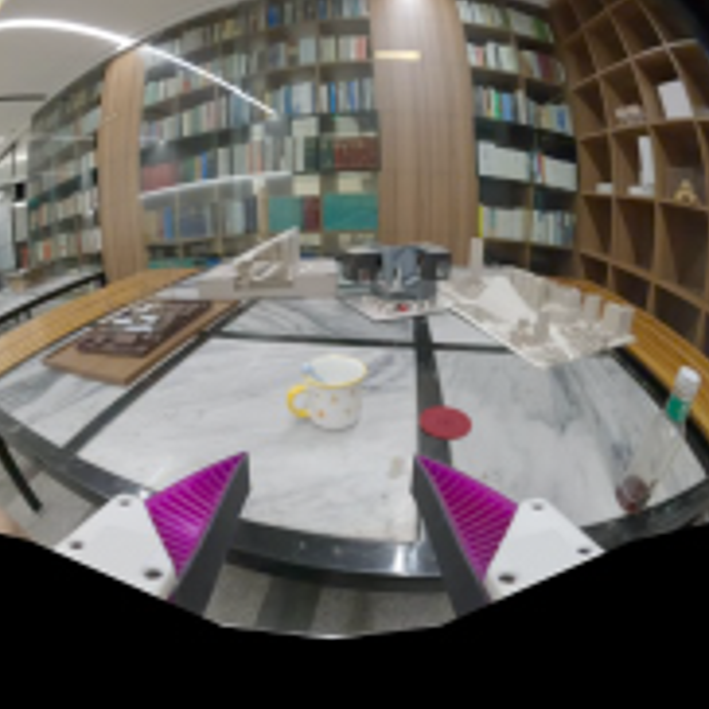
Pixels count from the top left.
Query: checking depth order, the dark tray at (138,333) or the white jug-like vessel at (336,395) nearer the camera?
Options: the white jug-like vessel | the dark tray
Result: the white jug-like vessel
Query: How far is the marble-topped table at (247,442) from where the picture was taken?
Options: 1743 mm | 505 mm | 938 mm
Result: 505 mm
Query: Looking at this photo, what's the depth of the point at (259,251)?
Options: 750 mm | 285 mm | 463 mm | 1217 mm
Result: 1217 mm
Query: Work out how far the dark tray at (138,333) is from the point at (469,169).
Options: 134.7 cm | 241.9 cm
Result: 241.9 cm
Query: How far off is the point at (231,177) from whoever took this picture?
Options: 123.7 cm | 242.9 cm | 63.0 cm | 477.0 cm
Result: 242.9 cm
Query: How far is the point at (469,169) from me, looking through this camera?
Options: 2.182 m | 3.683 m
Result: 2.182 m
